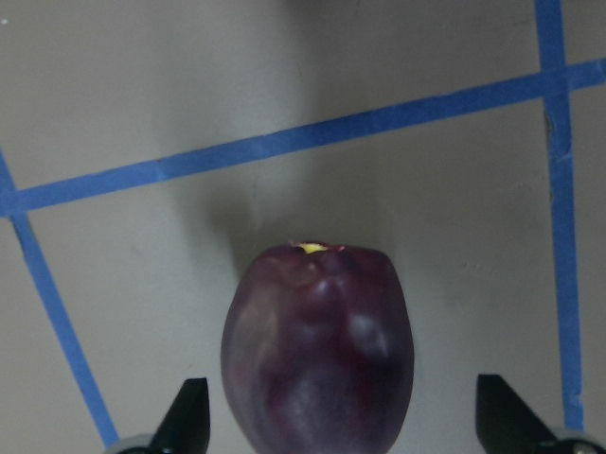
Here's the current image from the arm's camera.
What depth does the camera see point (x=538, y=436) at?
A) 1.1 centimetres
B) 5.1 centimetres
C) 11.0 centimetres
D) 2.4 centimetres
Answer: C
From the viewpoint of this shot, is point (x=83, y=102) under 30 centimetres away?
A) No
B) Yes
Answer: B
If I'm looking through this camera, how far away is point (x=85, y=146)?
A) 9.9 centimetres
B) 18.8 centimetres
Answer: B
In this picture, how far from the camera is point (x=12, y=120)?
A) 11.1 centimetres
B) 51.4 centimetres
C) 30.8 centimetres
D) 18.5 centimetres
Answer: D
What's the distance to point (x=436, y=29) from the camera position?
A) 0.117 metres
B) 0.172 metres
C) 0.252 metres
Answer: B
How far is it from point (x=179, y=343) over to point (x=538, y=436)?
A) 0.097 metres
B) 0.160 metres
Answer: B
